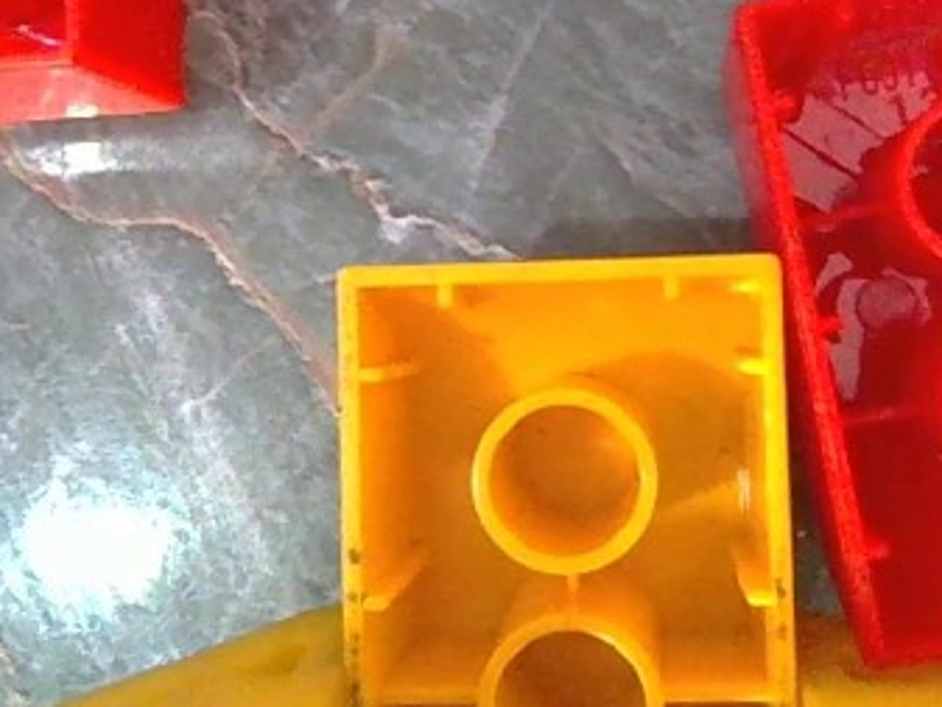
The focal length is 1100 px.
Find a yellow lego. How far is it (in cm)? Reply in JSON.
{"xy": [566, 563], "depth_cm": 7.8}
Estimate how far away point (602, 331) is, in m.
0.086
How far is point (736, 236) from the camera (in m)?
0.101
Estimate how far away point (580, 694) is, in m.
0.085
